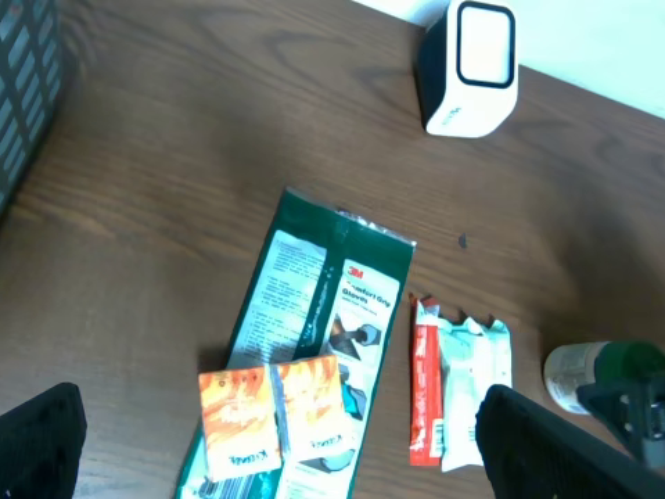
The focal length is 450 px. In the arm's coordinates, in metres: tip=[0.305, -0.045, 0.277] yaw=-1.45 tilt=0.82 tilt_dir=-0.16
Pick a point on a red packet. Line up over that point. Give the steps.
Red packet: pixel (427, 430)
Spot straight below the gripper: (173, 401)
Error right in the image ≈ 0.221 m
Error up in the image ≈ -0.022 m
Image right, in the arm's axes = (cos(yaw), sin(yaw)) = (cos(-1.45), sin(-1.45)) = (0.121, -0.993)
Image up, in the arm's axes = (-sin(yaw), cos(yaw)) = (0.993, 0.121)
Move = error right × image right + error up × image up = 0.221 × (0.121, -0.993) + (-0.022) × (0.993, 0.121) = (0.005, -0.222) m
Goal = tip + move = (0.305, -0.045) + (0.005, -0.222) = (0.310, -0.267) m
Length of the move = √(0.005² + (-0.222)²) = 0.222 m
Already lined up (within 0.02 m)? 0.222 ≥ 0.02, so no
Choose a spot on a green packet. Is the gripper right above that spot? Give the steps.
Green packet: pixel (319, 309)
Spot straight below the gripper: (173, 401)
Error right in the image ≈ 0.120 m
Error up in the image ≈ 0.079 m
Image right, in the arm's axes = (cos(yaw), sin(yaw)) = (cos(-1.45), sin(-1.45)) = (0.121, -0.993)
Image up, in the arm's axes = (-sin(yaw), cos(yaw)) = (0.993, 0.121)
Move = error right × image right + error up × image up = 0.120 × (0.121, -0.993) + 0.079 × (0.993, 0.121) = (0.093, -0.110) m
Goal = tip + move = (0.305, -0.045) + (0.093, -0.110) = (0.398, -0.155) m
Length of the move = √(0.093² + (-0.110)²) = 0.144 m
Lined up (within 0.02 m)? 0.144 ≥ 0.02, so no
